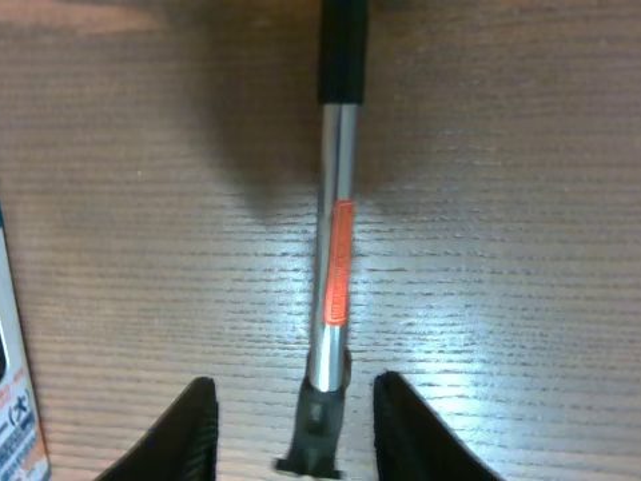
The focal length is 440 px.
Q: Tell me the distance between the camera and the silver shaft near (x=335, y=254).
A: About 11.9 centimeters
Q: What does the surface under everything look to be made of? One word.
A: Wood
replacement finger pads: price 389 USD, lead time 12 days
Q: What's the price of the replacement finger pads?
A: The replacement finger pads cost 389 USD.
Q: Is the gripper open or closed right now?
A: It's open.
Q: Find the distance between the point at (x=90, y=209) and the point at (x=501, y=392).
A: About 16.3 centimeters
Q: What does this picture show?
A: A tool-like object with a silver shaft, black ends and an orange strip lies on a wood-grain surface, with two black gripper fingers at the bottom of the view.
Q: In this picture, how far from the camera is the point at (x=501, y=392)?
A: About 16.3 centimeters
